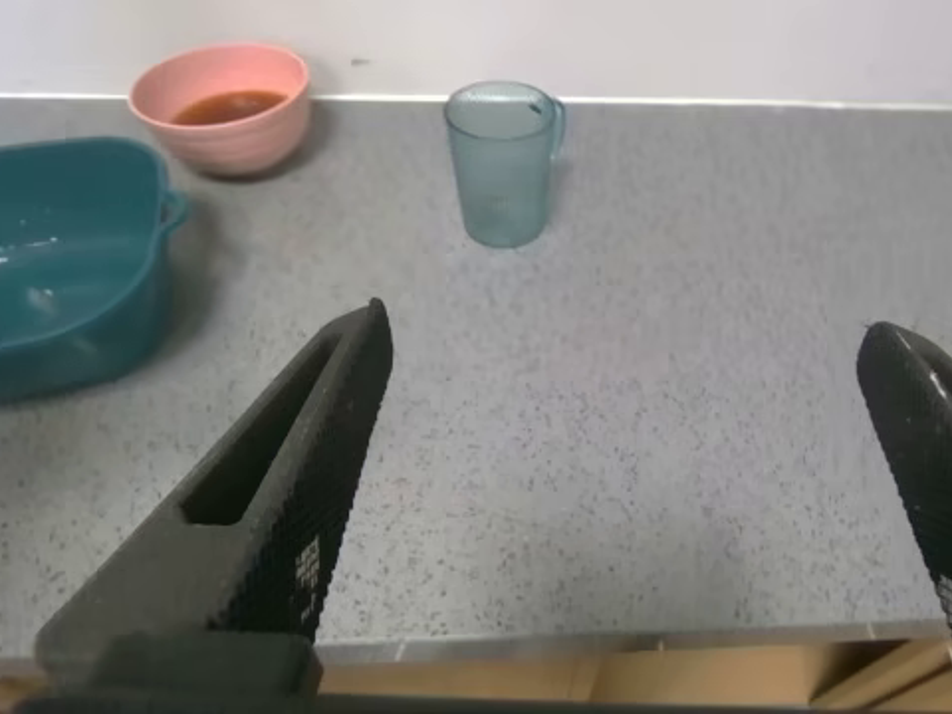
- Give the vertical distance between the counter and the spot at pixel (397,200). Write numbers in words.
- Zero inches.
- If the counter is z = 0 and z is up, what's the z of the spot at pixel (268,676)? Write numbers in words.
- Twelve inches.
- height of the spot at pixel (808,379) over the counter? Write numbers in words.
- Zero inches.
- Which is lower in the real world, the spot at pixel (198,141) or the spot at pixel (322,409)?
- The spot at pixel (198,141).
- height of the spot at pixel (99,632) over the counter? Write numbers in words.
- Twelve inches.
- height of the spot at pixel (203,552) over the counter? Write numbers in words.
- Twelve inches.
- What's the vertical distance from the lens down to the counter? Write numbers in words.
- Fourteen inches.
